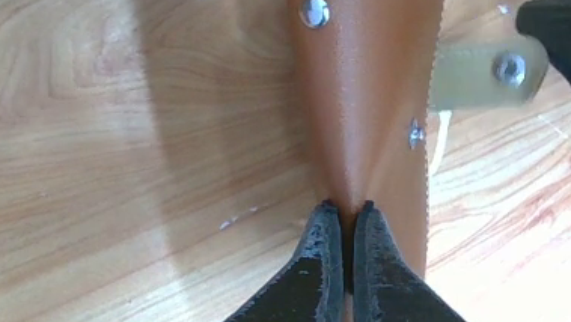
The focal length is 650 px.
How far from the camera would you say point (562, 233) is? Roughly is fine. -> Approximately 266mm.
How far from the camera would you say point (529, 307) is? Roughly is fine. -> Approximately 263mm.
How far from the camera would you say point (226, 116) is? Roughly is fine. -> Approximately 187mm.
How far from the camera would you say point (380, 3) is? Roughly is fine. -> Approximately 132mm.
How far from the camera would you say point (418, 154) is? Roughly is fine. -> Approximately 159mm.
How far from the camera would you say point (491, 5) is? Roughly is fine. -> Approximately 227mm.
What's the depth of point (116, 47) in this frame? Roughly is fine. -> Approximately 170mm.
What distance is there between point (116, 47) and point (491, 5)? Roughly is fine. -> Approximately 133mm.
